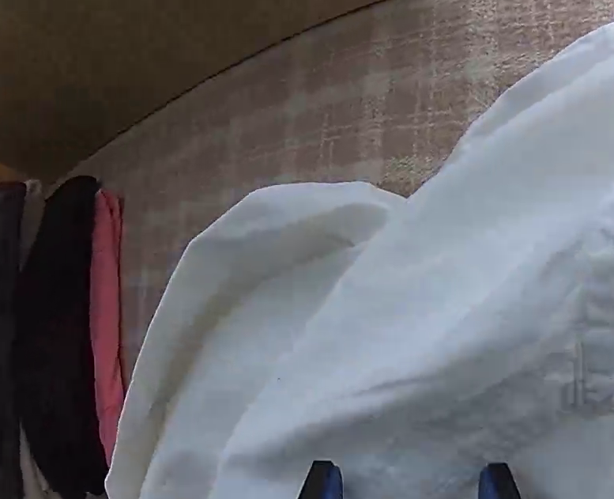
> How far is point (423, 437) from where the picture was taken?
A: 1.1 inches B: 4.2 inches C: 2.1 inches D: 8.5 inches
B
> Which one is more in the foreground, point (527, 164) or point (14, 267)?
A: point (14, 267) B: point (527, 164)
B
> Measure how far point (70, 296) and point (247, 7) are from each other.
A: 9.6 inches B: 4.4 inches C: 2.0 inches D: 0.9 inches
A
